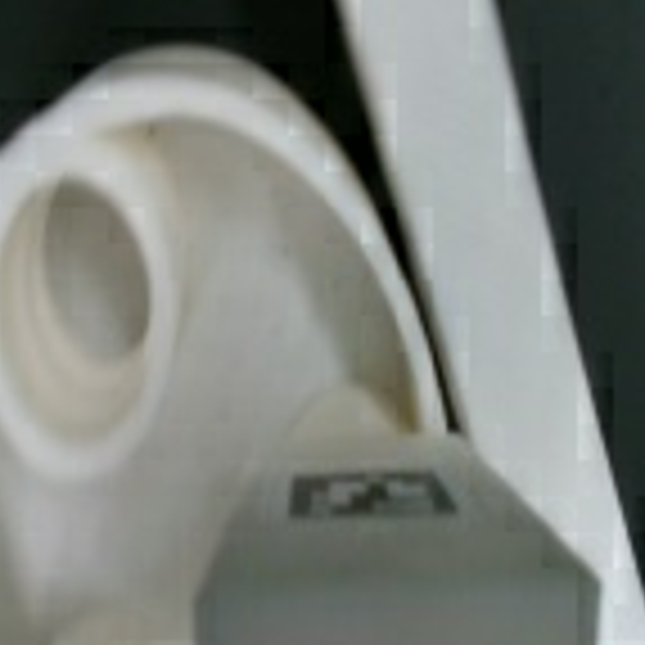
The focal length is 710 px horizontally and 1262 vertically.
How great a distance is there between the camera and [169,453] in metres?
0.146

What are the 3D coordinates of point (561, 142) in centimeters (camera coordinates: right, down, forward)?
(5.0, -2.1, 14.9)

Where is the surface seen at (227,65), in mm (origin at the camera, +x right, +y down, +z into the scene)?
(-18, -27, 134)

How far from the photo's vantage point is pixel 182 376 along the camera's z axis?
5.66 inches

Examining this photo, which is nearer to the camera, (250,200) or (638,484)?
(250,200)

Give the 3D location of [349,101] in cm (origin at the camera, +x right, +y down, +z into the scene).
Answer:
(0.5, -2.5, 14.3)

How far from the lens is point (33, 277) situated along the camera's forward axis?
13.5cm

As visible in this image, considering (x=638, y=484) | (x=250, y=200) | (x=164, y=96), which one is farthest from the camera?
(x=638, y=484)

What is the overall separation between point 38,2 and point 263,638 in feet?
0.325

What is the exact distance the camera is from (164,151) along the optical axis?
13.2 centimetres

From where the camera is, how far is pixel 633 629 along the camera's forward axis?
134 millimetres

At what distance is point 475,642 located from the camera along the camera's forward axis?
67 millimetres

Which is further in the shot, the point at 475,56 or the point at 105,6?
the point at 105,6

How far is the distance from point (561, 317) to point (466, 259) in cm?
1.8

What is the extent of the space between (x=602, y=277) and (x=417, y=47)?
0.062m

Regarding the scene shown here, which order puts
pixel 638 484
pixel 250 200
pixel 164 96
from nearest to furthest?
pixel 164 96
pixel 250 200
pixel 638 484

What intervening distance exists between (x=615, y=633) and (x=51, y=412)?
4.19 inches

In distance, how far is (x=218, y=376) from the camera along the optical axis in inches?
5.67

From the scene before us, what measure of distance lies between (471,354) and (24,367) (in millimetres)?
79

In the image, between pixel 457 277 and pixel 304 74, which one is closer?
pixel 457 277

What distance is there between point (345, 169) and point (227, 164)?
2.7 cm

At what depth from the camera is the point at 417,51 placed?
0.116 meters

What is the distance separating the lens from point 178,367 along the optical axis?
5.65 inches
